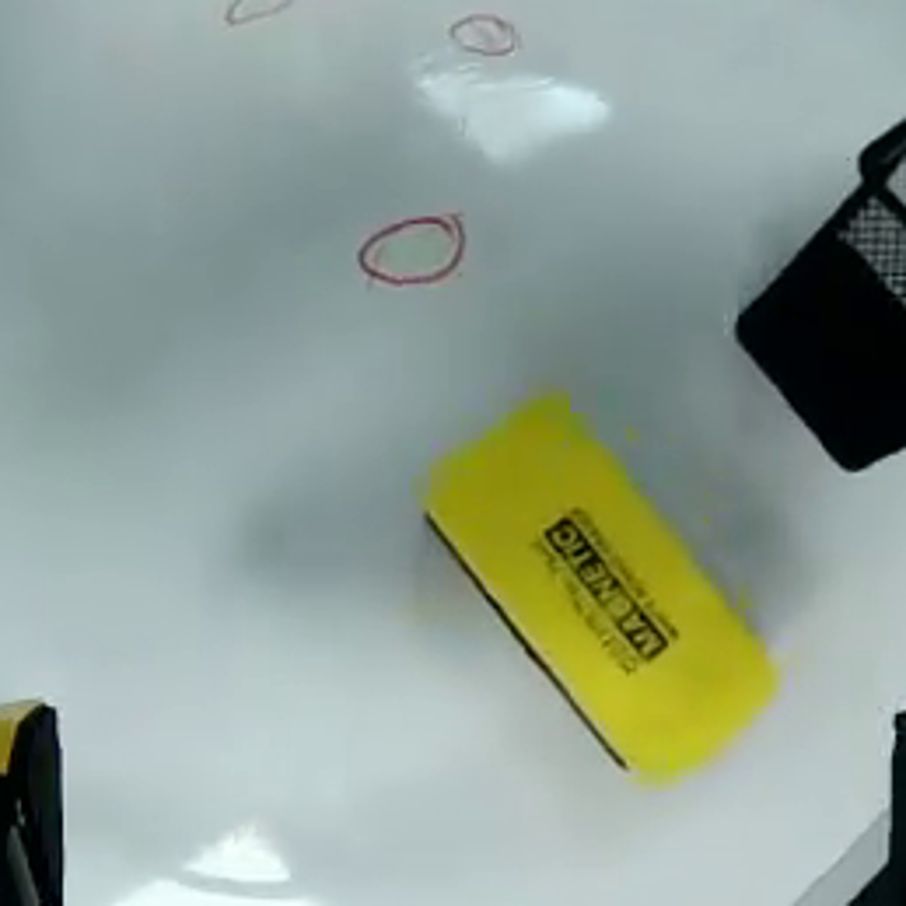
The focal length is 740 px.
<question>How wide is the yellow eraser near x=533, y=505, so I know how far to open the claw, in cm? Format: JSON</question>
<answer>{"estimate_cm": 5.0}</answer>
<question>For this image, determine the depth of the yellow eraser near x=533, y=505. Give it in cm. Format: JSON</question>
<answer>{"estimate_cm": 19.8}</answer>
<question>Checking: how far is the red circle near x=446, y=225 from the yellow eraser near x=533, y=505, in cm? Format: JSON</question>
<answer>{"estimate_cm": 11.1}</answer>
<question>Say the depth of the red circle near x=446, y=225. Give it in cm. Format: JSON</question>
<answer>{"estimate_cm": 25.6}</answer>
